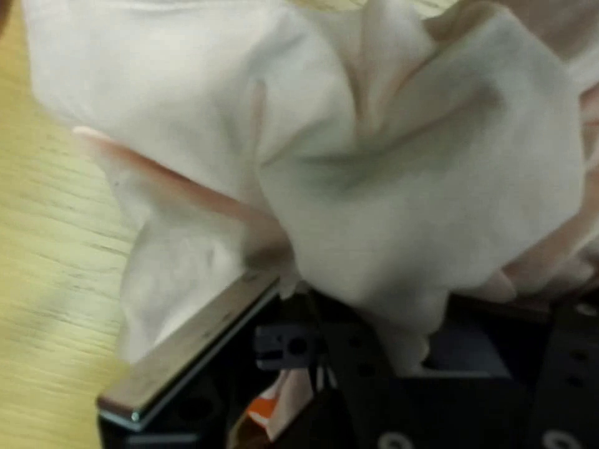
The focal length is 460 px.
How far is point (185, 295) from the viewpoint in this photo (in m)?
0.159

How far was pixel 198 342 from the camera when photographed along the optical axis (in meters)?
0.102

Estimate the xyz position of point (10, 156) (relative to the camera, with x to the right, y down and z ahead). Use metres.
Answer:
(-0.117, -0.028, 0.184)

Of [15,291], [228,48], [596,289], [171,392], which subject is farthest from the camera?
[15,291]

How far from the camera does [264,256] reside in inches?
5.95

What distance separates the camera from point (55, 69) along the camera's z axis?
6.18 inches

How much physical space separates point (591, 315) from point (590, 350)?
1.7 cm

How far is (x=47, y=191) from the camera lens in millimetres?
188

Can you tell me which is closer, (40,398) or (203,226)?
(203,226)

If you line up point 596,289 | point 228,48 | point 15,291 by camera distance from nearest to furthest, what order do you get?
point 596,289, point 228,48, point 15,291

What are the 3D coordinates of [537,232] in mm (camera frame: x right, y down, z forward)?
(60, 2, 116)

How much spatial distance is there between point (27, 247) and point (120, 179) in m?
0.066

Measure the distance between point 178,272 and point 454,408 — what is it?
10.2 centimetres

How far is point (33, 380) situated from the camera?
0.682 ft

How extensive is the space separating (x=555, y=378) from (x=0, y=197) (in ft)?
0.666

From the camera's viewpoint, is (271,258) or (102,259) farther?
(102,259)

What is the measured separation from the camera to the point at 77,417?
21.4cm

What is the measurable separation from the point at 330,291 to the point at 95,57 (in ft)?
0.362

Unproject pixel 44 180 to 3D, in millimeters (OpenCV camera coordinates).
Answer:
(-106, -18, 187)

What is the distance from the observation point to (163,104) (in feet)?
0.486

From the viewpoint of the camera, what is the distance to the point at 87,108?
0.518 ft

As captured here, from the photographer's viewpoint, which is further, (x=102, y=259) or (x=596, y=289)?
(x=102, y=259)

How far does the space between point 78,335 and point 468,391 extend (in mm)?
176
